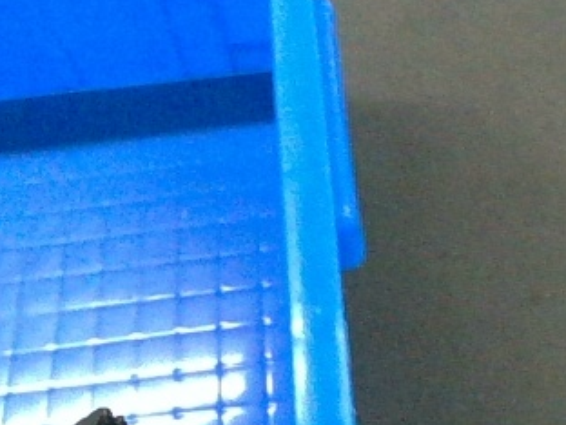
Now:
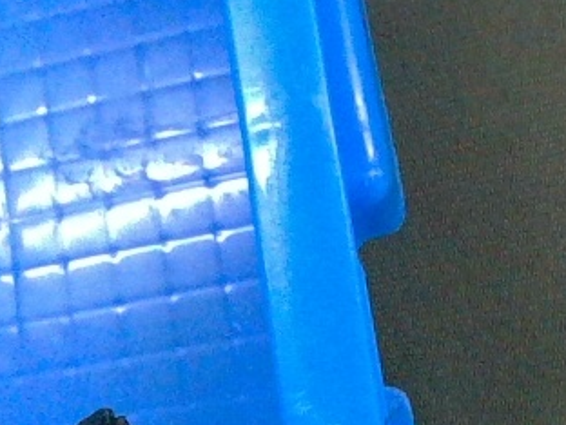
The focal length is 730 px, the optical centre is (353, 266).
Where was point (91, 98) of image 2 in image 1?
[140, 232]
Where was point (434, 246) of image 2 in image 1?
[386, 353]
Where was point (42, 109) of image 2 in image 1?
[101, 234]
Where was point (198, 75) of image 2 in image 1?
[221, 220]
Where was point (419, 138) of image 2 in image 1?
[379, 277]
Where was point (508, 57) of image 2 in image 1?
[447, 227]
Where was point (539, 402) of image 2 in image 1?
out of view
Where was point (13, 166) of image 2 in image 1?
[70, 272]
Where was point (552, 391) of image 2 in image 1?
out of view
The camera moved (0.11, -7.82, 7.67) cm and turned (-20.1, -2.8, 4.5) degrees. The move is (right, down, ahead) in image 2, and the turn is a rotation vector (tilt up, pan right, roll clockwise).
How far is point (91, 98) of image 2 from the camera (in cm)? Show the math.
Match in image 1: (140, 232)
Lens distortion: small
Without the rotation = (140, 232) rotated by (20.1, 2.8, -4.5) degrees = (151, -20)
Parallax in y = -20 - 98 = -118 px
Pixels from centre = -20 - 266 = -286 px
Depth = (focal length * move down - pixels from centre * move ahead) / parallax = (730 * (-7.82) - (-286) * 7.67) / (-118) = (-5708.6 - (-2193.62)) / (-118) = -3514.98 / (-118) = 29.8 cm
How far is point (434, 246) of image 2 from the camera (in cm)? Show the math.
Match in image 1: (386, 353)
Lens distortion: small
Without the rotation = (386, 353) rotated by (20.1, 2.8, -4.5) degrees = (420, 89)
Parallax in y = 89 - 246 = -157 px
Pixels from centre = 89 - 266 = -177 px
Depth = (focal length * move down - pixels from centre * move ahead) / parallax = (730 * (-7.82) - (-177) * 7.67) / (-157) = (-5708.6 - (-1357.59)) / (-157) = -4351.01 / (-157) = 27.7 cm
